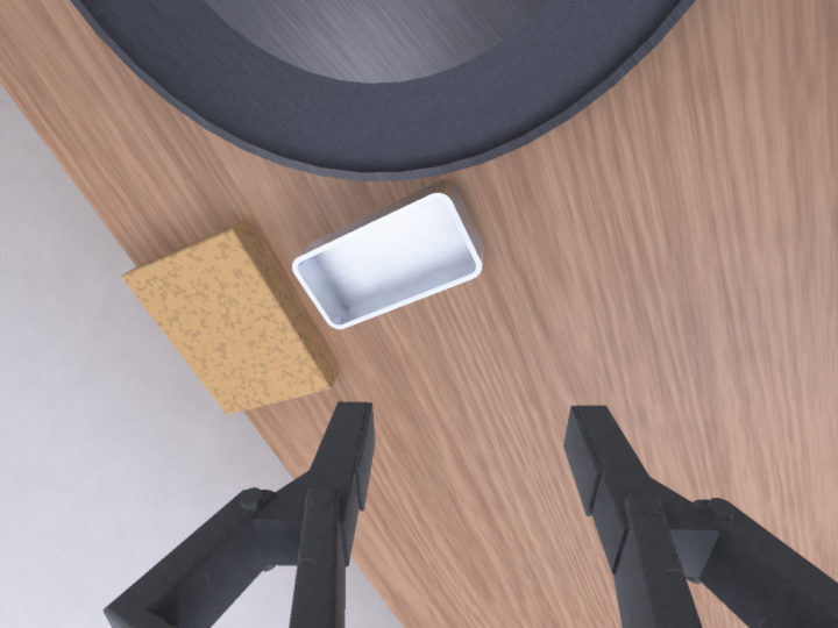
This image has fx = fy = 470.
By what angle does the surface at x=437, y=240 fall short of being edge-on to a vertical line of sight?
90 degrees.

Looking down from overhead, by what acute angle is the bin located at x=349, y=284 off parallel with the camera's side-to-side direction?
28 degrees.

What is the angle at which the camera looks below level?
58 degrees.

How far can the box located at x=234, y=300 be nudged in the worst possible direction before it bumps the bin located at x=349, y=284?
21 mm.

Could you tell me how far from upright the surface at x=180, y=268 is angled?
90 degrees.

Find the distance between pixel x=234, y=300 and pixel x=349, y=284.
60 mm.

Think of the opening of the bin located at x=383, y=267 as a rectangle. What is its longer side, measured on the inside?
77 mm.

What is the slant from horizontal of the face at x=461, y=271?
89 degrees.

